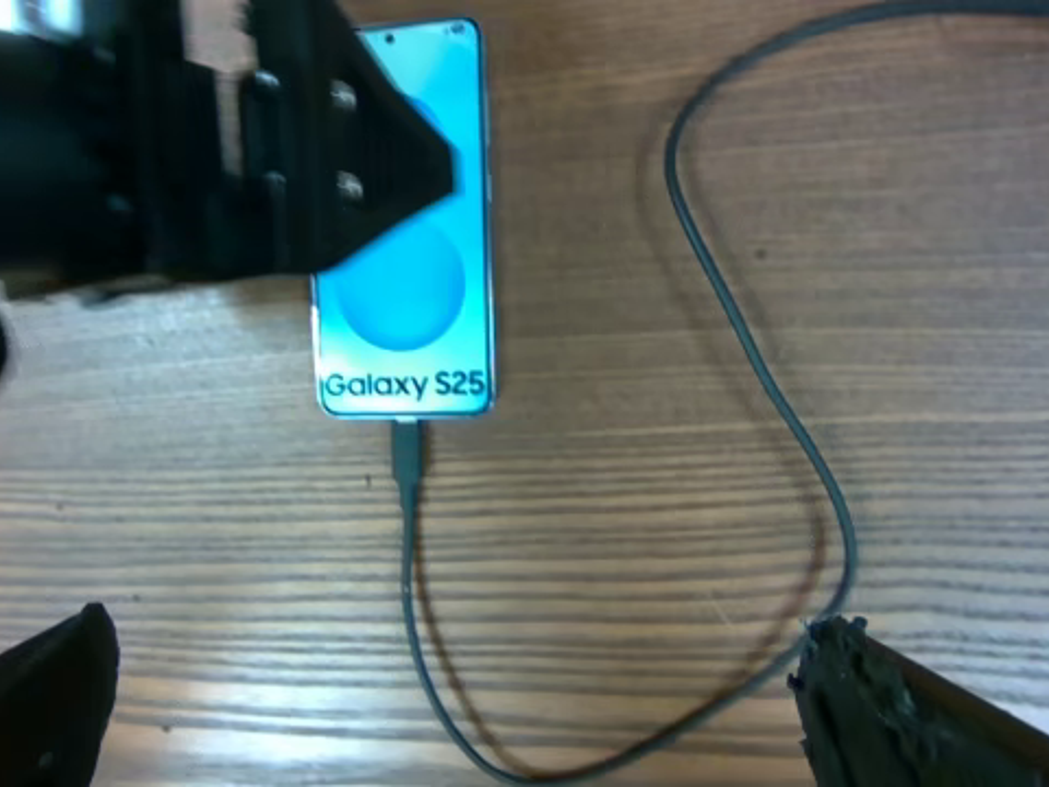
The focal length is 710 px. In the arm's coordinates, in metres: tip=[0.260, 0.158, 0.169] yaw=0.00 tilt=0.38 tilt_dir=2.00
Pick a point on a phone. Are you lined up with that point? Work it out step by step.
Phone: pixel (405, 302)
Going straight down, the gripper lands at: (539, 445)
Gap right in the picture ≈ -0.051 m
Gap up in the picture ≈ 0.054 m
Picture right, in the arm's axes = (cos(yaw), sin(yaw)) = (cos(0.00), sin(0.00)) = (1.000, 0.000)
Picture up, in the arm's axes = (-sin(yaw), cos(yaw)) = (0.000, 1.000)
Move = gap right × picture right + gap up × picture up = -0.051 × (1.000, 0.000) + 0.054 × (0.000, 1.000) = (-0.051, 0.054) m
New position = tip + move = (0.260, 0.158) + (-0.051, 0.054) = (0.209, 0.212) m
Length of the move = √((-0.051)² + 0.054²) = 0.074 m
Lined up (within 0.02 m)? 0.074 ≥ 0.02, so no
